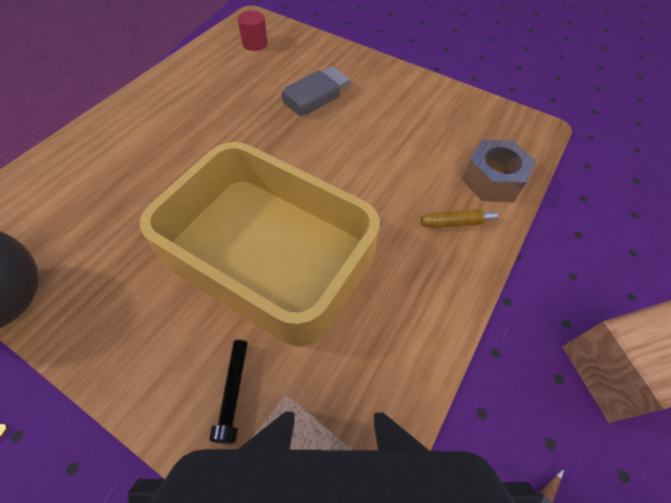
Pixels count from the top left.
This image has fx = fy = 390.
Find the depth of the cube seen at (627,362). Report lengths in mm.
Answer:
175 mm.
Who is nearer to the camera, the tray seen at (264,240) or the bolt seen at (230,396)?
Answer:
The bolt.
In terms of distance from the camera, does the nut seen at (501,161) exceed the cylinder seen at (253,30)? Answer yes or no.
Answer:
No.
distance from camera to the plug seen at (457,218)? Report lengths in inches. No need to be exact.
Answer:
10 in.
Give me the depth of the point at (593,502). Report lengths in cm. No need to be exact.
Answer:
18 cm.
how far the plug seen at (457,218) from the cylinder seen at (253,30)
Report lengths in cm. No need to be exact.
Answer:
25 cm.
